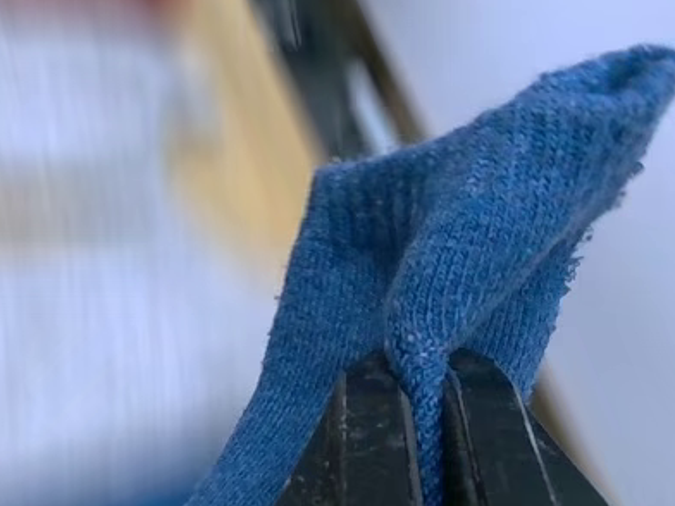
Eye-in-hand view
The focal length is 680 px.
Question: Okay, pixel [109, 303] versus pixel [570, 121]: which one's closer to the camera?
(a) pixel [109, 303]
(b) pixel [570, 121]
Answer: (b) pixel [570, 121]

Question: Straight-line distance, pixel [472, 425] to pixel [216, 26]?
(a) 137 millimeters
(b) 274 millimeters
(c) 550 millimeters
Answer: (b) 274 millimeters

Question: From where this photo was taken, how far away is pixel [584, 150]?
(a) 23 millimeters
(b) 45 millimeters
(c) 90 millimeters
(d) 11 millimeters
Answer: (c) 90 millimeters

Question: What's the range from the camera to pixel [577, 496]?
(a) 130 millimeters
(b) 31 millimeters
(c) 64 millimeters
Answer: (c) 64 millimeters

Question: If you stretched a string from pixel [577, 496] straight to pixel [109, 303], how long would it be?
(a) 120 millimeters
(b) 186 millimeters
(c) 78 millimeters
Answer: (b) 186 millimeters

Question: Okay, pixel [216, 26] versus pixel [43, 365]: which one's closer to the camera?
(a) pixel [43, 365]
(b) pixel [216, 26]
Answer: (a) pixel [43, 365]

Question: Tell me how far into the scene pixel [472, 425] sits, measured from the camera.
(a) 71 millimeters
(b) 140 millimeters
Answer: (a) 71 millimeters

